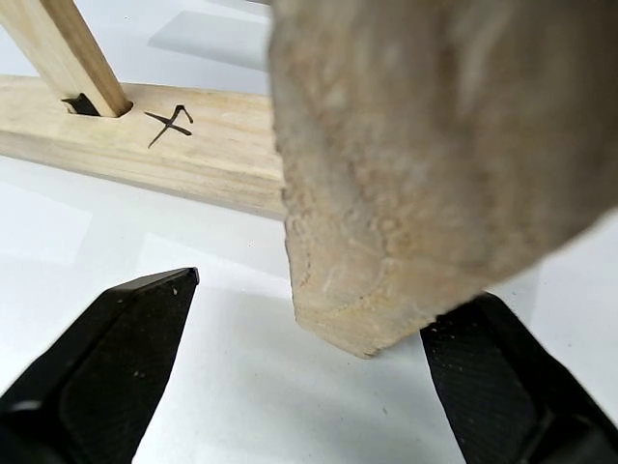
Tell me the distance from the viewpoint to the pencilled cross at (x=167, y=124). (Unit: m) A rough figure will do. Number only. 0.11
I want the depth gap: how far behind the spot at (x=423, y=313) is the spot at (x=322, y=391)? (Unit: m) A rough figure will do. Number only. 0.03
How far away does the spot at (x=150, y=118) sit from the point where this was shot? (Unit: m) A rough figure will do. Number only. 0.12
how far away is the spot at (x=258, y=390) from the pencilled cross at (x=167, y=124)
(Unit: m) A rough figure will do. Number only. 0.11
